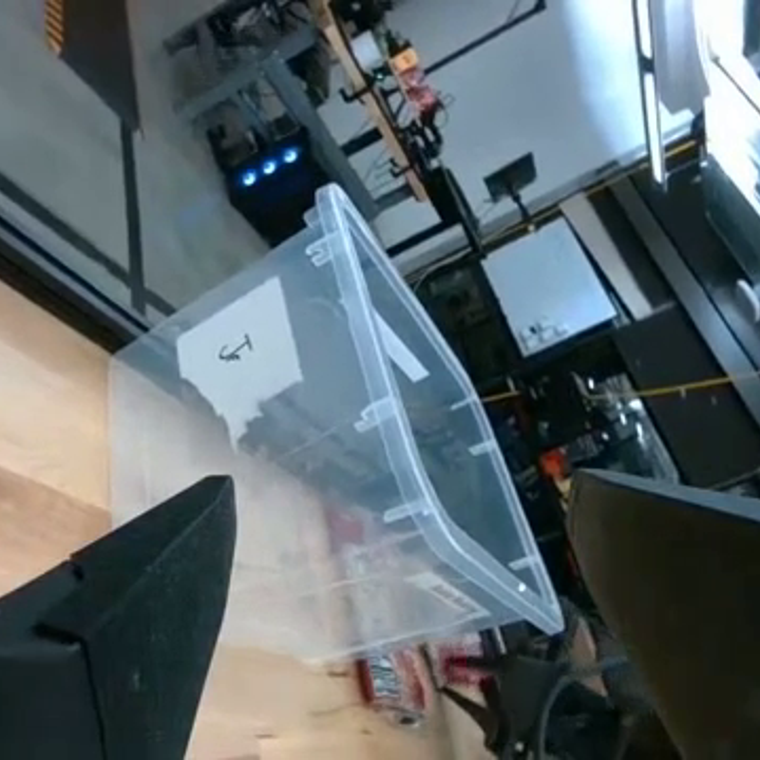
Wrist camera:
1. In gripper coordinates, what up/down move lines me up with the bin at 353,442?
6.1 centimetres down
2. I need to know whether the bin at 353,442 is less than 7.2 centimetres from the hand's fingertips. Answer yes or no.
No
